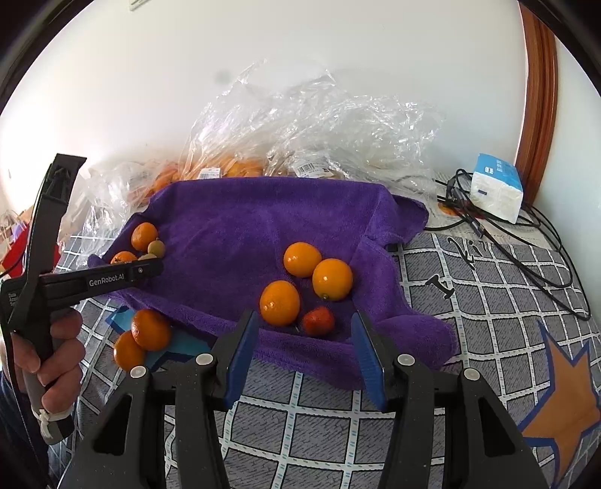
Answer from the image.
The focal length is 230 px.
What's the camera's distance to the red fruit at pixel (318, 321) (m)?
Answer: Approximately 0.158 m.
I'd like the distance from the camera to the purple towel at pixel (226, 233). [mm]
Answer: The camera is 266 mm from the purple towel at pixel (226, 233).
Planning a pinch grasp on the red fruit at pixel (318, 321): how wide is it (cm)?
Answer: It measures about 2.3 cm.
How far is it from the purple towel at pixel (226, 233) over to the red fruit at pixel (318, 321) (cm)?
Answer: Somewhere around 16.7 cm.
